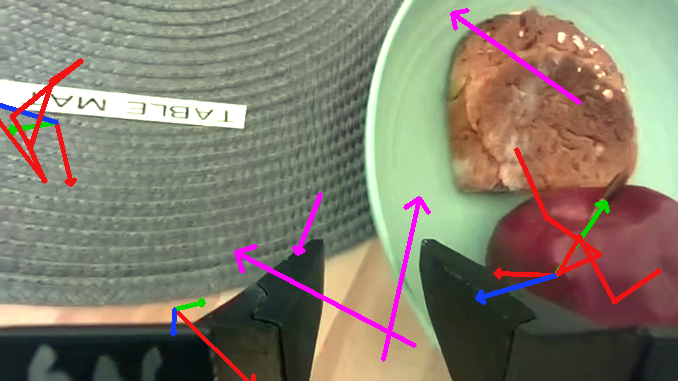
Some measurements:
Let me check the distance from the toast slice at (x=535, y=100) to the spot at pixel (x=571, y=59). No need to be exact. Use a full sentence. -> The estimated distance from the spot at pixel (x=571, y=59) to the toast slice at (x=535, y=100) is 2 cm.
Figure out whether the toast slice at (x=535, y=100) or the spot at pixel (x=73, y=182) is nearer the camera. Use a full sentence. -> In this photo, of the spot at pixel (x=73, y=182) and the toast slice at (x=535, y=100), the one closer to the camera is the spot at pixel (x=73, y=182).
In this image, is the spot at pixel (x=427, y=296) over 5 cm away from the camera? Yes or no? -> yes
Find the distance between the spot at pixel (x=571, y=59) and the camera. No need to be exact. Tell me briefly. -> The spot at pixel (x=571, y=59) sits 14 cm from the camera.
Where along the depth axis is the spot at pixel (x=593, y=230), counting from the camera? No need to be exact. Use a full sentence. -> The z-distance from the camera to the spot at pixel (x=593, y=230) is 12 cm.
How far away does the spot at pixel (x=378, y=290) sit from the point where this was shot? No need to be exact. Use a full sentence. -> Looking through the camera, the spot at pixel (x=378, y=290) is about 14 cm away.
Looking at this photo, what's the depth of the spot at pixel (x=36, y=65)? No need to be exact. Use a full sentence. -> In this image, the depth of the spot at pixel (x=36, y=65) is roughly 11 cm.
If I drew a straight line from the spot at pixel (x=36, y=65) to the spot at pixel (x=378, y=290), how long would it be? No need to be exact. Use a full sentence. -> The spot at pixel (x=36, y=65) and the spot at pixel (x=378, y=290) are 14 cm apart.
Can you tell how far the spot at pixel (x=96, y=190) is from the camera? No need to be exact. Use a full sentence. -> The spot at pixel (x=96, y=190) is at a depth of 11 cm.
